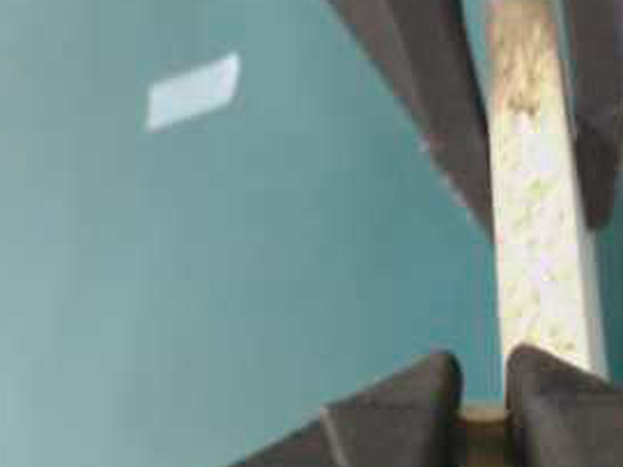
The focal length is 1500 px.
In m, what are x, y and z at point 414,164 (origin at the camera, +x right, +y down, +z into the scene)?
(0.026, -0.017, 0.372)

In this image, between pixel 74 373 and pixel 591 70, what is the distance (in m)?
0.146

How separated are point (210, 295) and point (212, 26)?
0.335 ft

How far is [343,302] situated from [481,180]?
2.28 inches

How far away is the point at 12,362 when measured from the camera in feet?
1.221

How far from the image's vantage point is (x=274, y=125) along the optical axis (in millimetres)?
398

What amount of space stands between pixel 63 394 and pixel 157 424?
0.097 feet

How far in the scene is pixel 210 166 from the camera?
1.299 feet

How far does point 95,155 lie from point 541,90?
0.153 m

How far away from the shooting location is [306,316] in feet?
1.147

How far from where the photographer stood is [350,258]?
35.7 cm

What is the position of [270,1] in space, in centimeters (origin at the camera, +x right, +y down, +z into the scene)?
(-1.1, -6.6, 43.4)

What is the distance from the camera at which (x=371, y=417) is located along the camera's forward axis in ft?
0.419

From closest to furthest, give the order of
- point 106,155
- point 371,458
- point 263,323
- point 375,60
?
point 371,458 → point 375,60 → point 263,323 → point 106,155

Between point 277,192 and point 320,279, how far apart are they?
35 mm

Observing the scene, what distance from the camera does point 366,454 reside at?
11.7cm

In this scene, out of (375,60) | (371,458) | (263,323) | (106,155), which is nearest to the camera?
(371,458)

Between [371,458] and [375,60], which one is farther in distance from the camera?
[375,60]

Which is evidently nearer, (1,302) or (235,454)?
(235,454)

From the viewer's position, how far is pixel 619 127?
0.301 m

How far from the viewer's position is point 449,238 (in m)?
0.351

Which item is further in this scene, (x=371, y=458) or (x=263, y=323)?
(x=263, y=323)

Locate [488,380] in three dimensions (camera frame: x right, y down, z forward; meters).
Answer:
(0.038, 0.032, 0.319)
